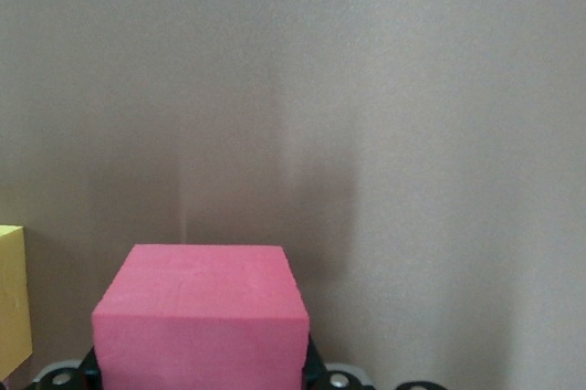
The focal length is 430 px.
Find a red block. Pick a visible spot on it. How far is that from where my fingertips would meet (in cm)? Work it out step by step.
Where the fingertips would meet: pixel (208, 354), depth: about 16.4 cm
Red block: pixel (201, 325), depth: about 11.8 cm
Forward = object depth - fingertip depth = 11.8 - 16.4 = -4.6 cm
Right of the fingertips: about 0.1 cm
Down from the fingertips: about -2.6 cm
Total distance = sqrt(forward^2 + right^2 + down^2) = sqrt((-4.6)^2 + 0.1^2 + (-2.6)^2) = 5.3 cm
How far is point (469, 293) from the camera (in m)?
0.178
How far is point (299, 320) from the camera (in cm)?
11.9
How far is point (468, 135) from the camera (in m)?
0.168
